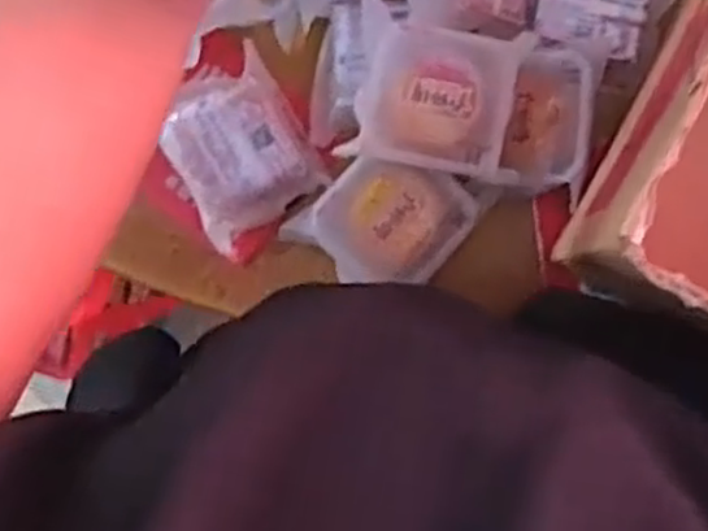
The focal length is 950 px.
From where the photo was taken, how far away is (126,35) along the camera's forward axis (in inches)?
13.85

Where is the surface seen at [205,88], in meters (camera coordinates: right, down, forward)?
(-0.073, -0.090, 0.492)

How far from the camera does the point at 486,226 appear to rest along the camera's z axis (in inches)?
19.83

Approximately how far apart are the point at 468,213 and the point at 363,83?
0.275 feet

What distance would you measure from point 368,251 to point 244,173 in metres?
0.073

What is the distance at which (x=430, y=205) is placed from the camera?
482 mm

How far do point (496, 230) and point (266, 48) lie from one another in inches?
6.15

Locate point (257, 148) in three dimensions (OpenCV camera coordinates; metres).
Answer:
(-0.047, -0.060, 0.490)

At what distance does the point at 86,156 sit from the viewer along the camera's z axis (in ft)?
1.142

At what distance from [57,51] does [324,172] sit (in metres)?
0.187

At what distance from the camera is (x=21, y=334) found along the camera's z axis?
1.110 feet

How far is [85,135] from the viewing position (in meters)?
0.347

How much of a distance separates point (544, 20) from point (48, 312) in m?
0.282

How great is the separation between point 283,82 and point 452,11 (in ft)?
0.344

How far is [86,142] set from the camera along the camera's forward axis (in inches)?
13.66

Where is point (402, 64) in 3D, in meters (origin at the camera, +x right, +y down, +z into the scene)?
(0.024, -0.098, 0.454)

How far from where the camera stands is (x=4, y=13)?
12.98 inches

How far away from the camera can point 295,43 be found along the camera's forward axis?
508 millimetres
